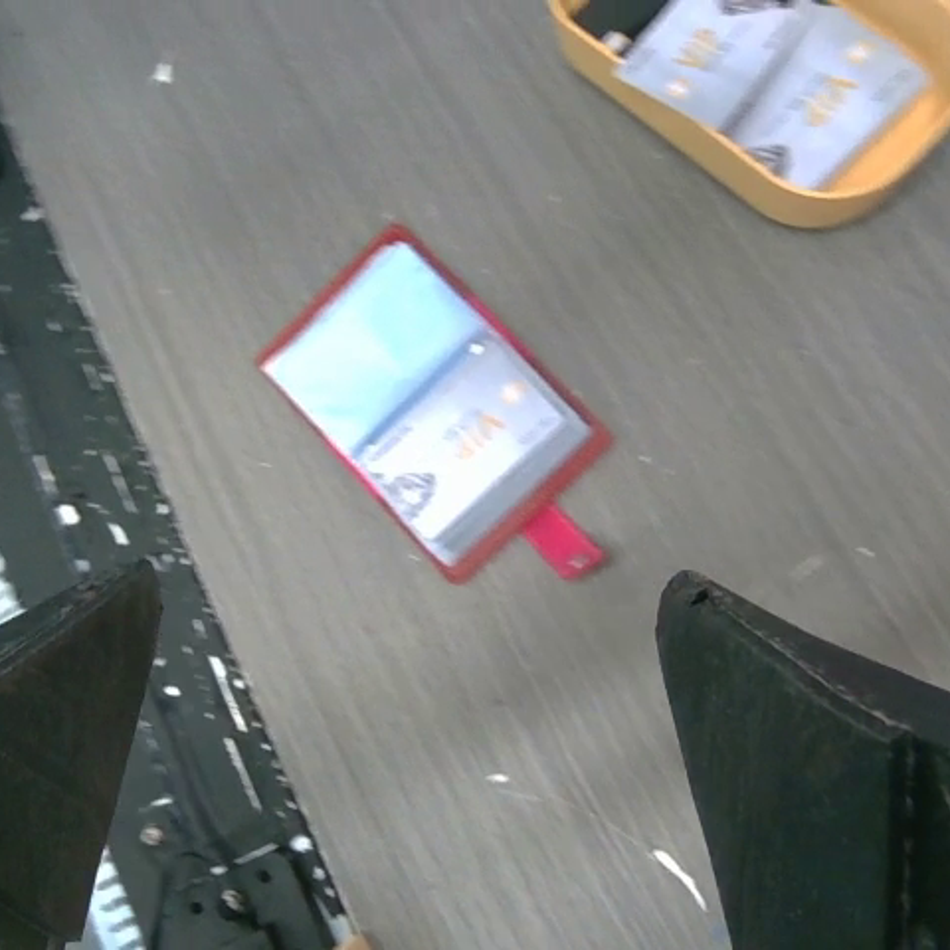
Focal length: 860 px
Query: Scanning the photo from left to right, which object comes up first: the VIP credit card at (475, 434) or the tucked VIP card at (848, 80)?
Result: the VIP credit card
Query: Turned a quarter turn counterclockwise, would the tucked VIP card at (848, 80) sit above the VIP credit card at (475, 434) in the picture?
Result: yes
